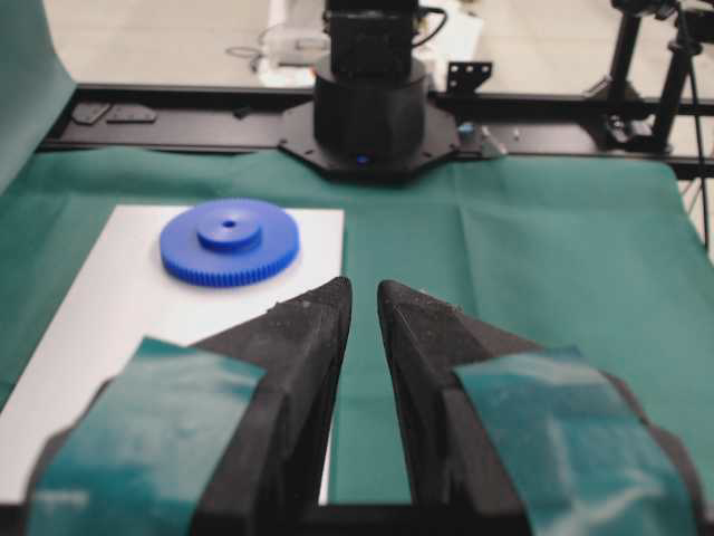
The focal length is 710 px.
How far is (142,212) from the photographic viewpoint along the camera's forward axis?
67.4 centimetres

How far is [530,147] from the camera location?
0.83m

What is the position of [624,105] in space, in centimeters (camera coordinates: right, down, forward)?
(35.8, -20.2, 90.4)

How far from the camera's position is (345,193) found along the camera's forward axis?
0.71m

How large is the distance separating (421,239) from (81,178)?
353 mm

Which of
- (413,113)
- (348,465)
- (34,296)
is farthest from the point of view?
(413,113)

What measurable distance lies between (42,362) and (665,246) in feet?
1.74

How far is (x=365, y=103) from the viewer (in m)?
0.72

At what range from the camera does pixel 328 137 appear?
76.1 centimetres

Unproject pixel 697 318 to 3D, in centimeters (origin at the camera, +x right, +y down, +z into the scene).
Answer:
(27.6, 4.3, 55.2)

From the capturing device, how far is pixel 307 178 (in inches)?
28.89

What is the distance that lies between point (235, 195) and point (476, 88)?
441 mm

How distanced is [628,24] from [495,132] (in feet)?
0.65

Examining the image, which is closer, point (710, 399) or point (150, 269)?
point (710, 399)

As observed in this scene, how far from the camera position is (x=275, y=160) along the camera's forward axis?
759mm

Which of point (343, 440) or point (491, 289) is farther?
point (491, 289)

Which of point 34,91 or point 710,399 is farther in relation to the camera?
point 34,91

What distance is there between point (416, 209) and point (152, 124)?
0.37 m

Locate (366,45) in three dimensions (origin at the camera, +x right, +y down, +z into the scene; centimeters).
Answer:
(2.2, -22.1, 71.8)

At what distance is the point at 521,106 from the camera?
3.018 feet

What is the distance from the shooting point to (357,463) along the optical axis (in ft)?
1.39

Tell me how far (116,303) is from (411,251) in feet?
0.82

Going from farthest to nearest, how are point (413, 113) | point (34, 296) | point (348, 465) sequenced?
1. point (413, 113)
2. point (34, 296)
3. point (348, 465)
